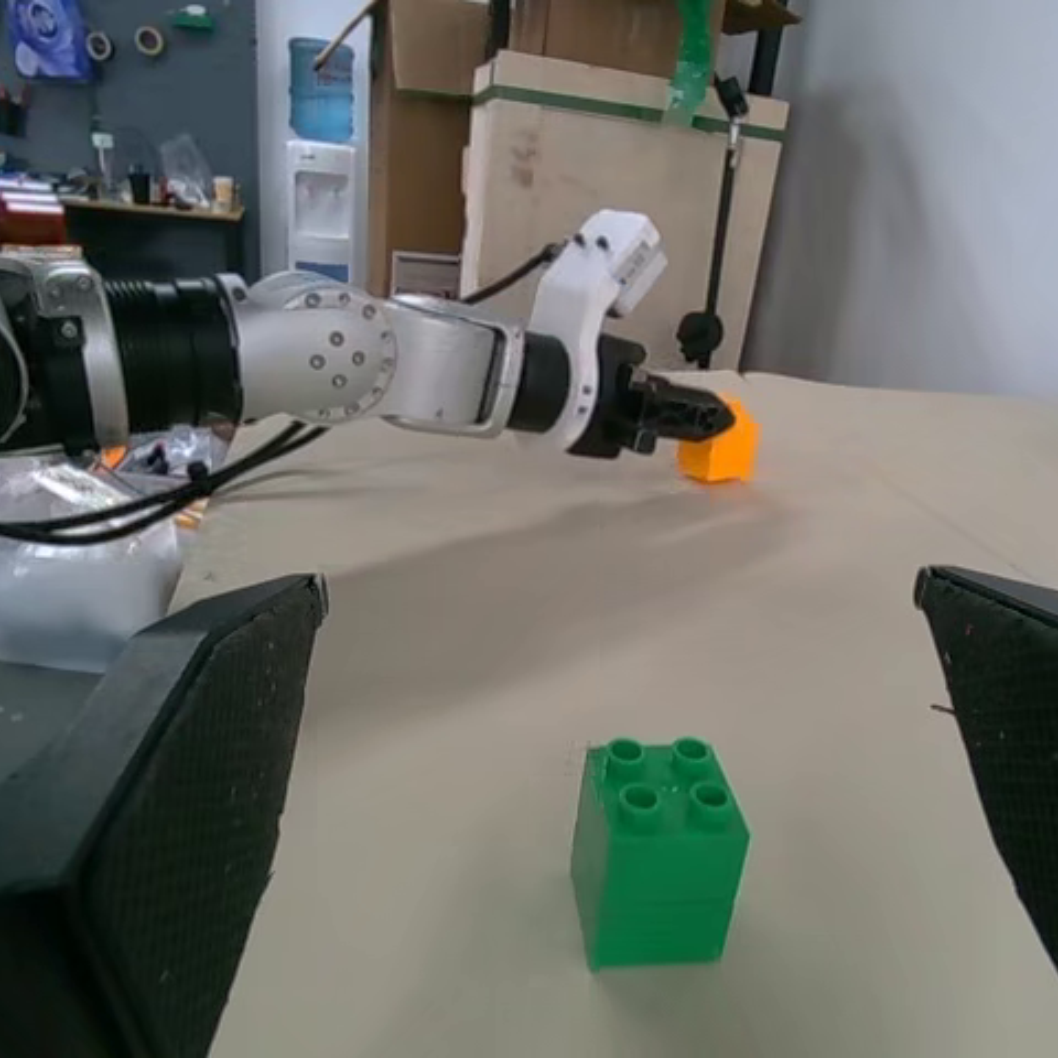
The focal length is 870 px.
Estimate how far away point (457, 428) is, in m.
0.38
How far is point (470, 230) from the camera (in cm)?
119.1
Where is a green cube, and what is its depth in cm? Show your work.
Pixel: (657, 854)
Edge pixels: (660, 743), (660, 964)
Span in pixels = 964 - 743 = 221 px
Actual span ≈ 4.9 cm
Distance = focal length * actual span / span in pixels = 870 * 4.9 / 221 = 19.3 cm
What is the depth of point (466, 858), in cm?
22.0
